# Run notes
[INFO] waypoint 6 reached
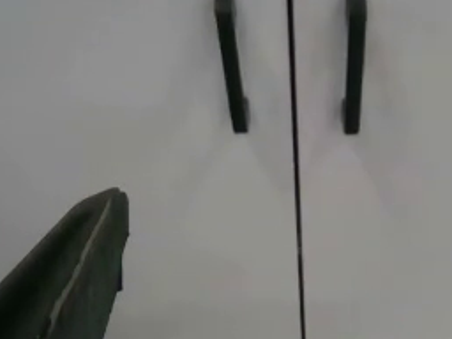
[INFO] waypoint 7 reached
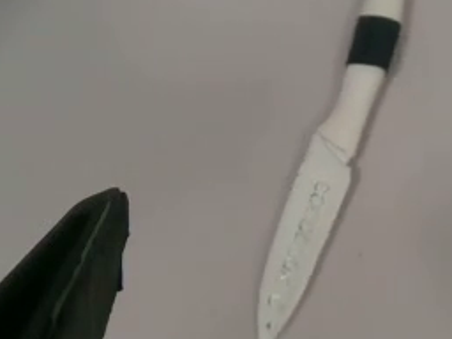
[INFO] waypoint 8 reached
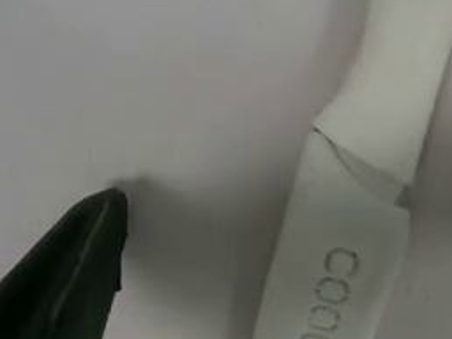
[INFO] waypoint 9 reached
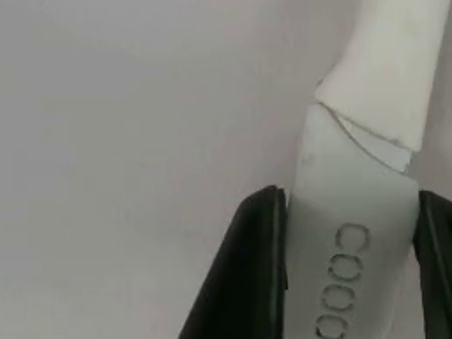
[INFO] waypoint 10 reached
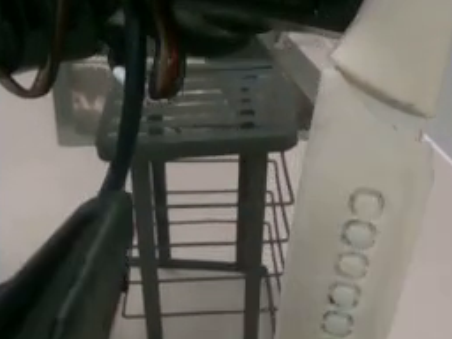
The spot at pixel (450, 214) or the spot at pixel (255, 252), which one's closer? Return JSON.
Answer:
{"result": "spot at pixel (255, 252)"}
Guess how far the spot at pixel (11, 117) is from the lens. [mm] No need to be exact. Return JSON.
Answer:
{"result_mm": 745}
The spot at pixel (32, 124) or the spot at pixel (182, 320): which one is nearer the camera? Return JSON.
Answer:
{"result": "spot at pixel (182, 320)"}
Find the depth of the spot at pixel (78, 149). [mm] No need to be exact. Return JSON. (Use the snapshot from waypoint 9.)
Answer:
{"result_mm": 158}
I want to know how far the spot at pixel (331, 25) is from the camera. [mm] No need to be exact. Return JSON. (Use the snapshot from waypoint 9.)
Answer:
{"result_mm": 145}
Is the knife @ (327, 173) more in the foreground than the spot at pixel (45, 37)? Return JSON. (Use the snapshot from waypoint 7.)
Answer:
{"result": true}
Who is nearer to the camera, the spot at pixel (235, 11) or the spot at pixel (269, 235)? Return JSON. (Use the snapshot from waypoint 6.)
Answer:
{"result": "spot at pixel (235, 11)"}
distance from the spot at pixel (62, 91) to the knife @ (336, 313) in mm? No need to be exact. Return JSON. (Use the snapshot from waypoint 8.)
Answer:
{"result_mm": 79}
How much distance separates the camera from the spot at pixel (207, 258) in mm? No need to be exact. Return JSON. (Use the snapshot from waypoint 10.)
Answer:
{"result_mm": 567}
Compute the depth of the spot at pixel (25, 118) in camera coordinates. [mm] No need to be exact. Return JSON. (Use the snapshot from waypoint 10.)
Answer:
{"result_mm": 746}
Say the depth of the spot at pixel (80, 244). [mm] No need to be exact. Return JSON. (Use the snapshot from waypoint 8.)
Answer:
{"result_mm": 110}
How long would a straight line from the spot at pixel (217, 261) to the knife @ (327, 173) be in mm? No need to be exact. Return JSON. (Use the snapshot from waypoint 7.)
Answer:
{"result_mm": 74}
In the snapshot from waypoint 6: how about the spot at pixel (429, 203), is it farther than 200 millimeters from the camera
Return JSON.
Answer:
{"result": true}
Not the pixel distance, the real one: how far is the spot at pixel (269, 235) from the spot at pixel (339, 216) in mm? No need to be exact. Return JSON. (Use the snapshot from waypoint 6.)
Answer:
{"result_mm": 64}
